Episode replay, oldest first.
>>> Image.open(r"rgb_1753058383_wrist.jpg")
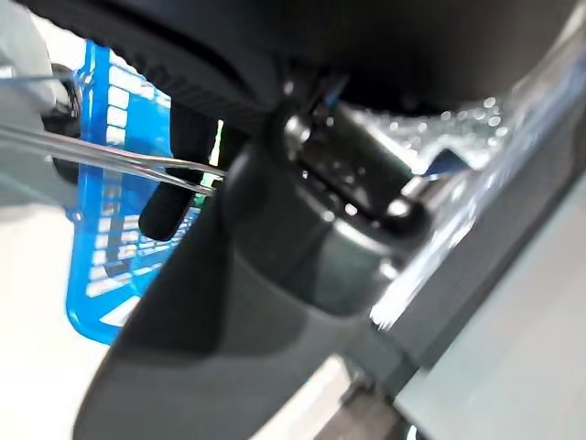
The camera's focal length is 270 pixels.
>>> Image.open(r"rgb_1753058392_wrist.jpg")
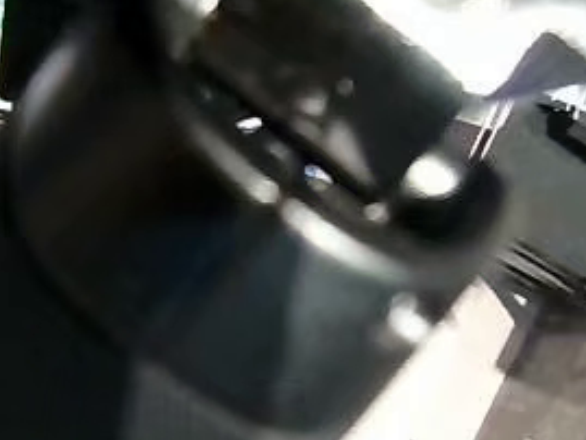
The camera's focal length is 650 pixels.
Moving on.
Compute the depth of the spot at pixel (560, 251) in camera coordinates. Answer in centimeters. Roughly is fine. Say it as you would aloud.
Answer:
Sixty-two centimetres
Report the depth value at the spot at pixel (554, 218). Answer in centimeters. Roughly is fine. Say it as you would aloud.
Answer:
Sixty centimetres
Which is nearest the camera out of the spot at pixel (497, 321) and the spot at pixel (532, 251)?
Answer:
The spot at pixel (532, 251)
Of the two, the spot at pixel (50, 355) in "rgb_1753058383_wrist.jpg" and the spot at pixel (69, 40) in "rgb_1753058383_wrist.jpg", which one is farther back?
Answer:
The spot at pixel (50, 355) in "rgb_1753058383_wrist.jpg"
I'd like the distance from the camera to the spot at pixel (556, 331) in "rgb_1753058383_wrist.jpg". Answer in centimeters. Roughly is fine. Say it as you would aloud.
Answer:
Fifty-seven centimetres
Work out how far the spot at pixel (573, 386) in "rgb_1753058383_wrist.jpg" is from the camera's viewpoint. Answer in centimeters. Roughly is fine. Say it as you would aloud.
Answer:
Fifty centimetres
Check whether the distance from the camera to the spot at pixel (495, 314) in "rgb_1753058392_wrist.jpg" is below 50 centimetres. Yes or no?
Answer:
No
